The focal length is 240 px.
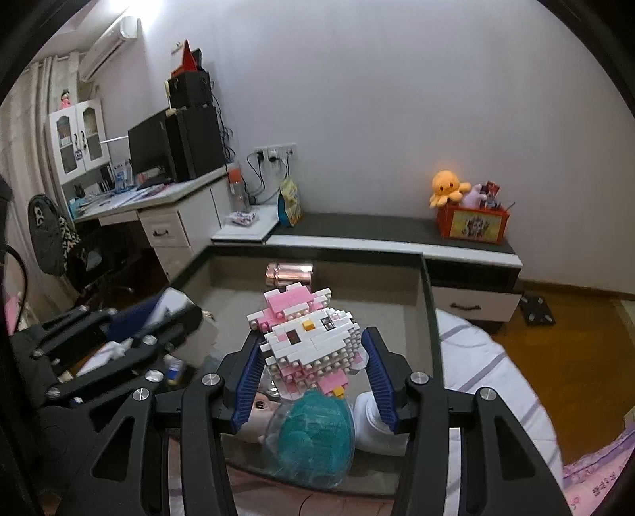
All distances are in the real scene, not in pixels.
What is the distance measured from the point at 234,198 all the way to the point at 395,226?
828 mm

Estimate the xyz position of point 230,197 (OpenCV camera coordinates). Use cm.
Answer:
(-43.5, -39.6, 120.5)

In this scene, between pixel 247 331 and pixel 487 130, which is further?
pixel 487 130

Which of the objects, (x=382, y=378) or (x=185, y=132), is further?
(x=185, y=132)

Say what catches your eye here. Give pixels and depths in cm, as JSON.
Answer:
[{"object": "striped cloth", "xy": [480, 365], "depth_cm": 17.5}, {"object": "box", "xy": [427, 286], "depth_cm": 20.6}, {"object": "charger", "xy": [169, 301], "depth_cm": 13.0}]

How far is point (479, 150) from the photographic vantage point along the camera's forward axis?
0.837 metres

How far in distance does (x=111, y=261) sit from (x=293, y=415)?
1.812m

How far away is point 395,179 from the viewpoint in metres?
1.060

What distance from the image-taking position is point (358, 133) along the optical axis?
983 millimetres

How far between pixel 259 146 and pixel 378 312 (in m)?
1.184

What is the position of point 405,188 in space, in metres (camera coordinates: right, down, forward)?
(0.446, -0.400, 1.071)

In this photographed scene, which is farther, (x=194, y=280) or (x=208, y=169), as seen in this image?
(x=208, y=169)

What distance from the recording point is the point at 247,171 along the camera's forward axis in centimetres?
122.6

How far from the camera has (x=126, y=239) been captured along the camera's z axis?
5.034 feet

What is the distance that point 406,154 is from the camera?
3.198 ft

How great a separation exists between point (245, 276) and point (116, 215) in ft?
4.036

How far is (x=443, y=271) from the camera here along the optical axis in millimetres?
879

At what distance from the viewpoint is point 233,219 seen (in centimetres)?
115.4
